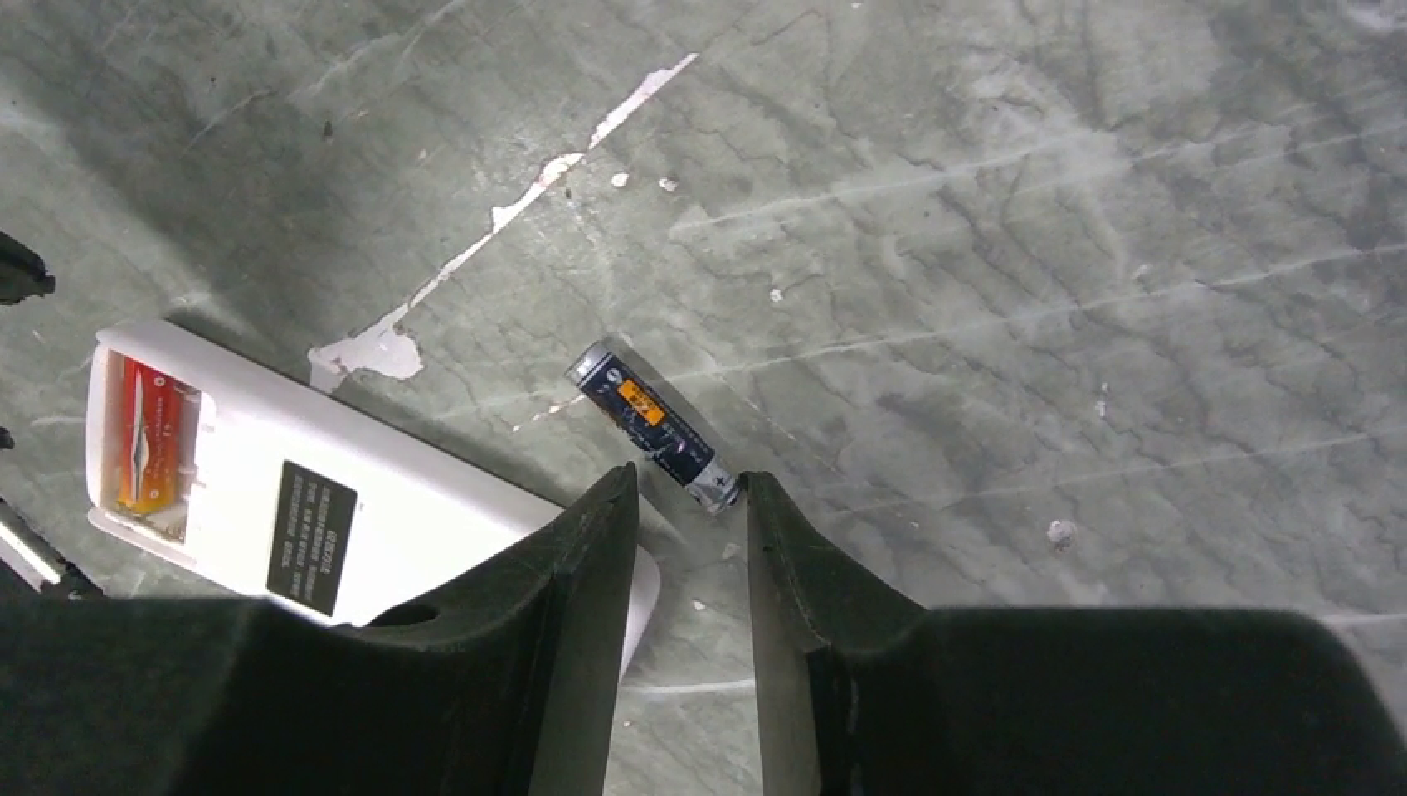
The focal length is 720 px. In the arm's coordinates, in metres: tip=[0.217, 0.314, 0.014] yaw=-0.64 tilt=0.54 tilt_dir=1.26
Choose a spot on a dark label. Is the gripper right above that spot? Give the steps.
Dark label: pixel (314, 498)
Where the gripper would land: (690, 480)
Offset right in the picture ≈ -0.078 m
Offset up in the picture ≈ -0.003 m
Picture right, in the arm's axes = (cos(yaw), sin(yaw)) = (cos(-0.64), sin(-0.64)) = (0.802, -0.597)
Picture up, in the arm's axes = (-sin(yaw), cos(yaw)) = (0.597, 0.802)
Move = offset right × picture right + offset up × picture up = -0.078 × (0.802, -0.597) + (-0.003) × (0.597, 0.802) = (-0.064, 0.044) m
Target = tip + move = (0.217, 0.314) + (-0.064, 0.044) = (0.153, 0.358) m
Distance to move = √((-0.064)² + 0.044²) = 0.078 m
Lined up (within 0.02 m)? 0.078 ≥ 0.02, so no
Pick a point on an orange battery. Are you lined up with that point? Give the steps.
Orange battery: pixel (148, 485)
Where the gripper would land: (690, 480)
Offset right in the picture ≈ -0.125 m
Offset up in the picture ≈ -0.007 m
Picture right, in the arm's axes = (cos(yaw), sin(yaw)) = (cos(-0.64), sin(-0.64)) = (0.802, -0.597)
Picture up, in the arm's axes = (-sin(yaw), cos(yaw)) = (0.597, 0.802)
Move = offset right × picture right + offset up × picture up = -0.125 × (0.802, -0.597) + (-0.007) × (0.597, 0.802) = (-0.104, 0.069) m
Target = tip + move = (0.217, 0.314) + (-0.104, 0.069) = (0.113, 0.383) m
Distance to move = √((-0.104)² + 0.069²) = 0.125 m
Lined up (within 0.02 m)? 0.125 ≥ 0.02, so no
